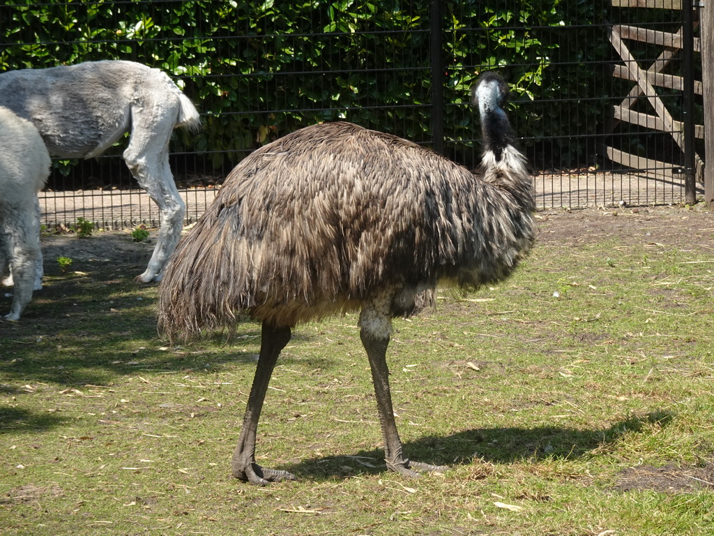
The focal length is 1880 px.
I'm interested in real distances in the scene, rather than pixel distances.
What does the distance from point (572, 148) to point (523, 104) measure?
181cm

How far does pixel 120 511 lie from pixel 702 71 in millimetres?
14221

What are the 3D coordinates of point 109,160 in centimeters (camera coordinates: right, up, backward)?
(-292, 126, -2217)

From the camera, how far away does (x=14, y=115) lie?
14.0 meters

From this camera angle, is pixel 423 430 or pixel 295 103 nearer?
pixel 423 430

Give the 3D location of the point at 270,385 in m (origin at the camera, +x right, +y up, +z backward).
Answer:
(-0.50, -0.68, -10.91)

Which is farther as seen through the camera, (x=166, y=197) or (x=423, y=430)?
(x=166, y=197)

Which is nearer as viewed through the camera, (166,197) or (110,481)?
(110,481)

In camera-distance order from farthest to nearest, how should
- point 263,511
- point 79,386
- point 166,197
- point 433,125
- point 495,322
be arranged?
point 433,125
point 166,197
point 495,322
point 79,386
point 263,511

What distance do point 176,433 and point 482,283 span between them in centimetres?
192

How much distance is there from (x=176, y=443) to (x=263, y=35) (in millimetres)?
10785

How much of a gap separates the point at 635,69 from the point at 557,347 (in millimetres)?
10537

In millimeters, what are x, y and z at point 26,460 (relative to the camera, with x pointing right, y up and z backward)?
(-1541, -895, -8766)

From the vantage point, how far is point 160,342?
12.8m

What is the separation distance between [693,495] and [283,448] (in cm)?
228

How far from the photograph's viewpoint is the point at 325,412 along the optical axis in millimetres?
10047

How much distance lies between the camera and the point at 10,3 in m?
21.1

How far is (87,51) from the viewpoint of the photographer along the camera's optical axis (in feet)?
69.6

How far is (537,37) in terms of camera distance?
2317 centimetres

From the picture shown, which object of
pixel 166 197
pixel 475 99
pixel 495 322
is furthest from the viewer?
pixel 166 197

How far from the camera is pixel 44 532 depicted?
7.26 m

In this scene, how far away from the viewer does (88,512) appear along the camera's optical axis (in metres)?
7.64

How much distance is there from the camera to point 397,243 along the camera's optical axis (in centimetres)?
777
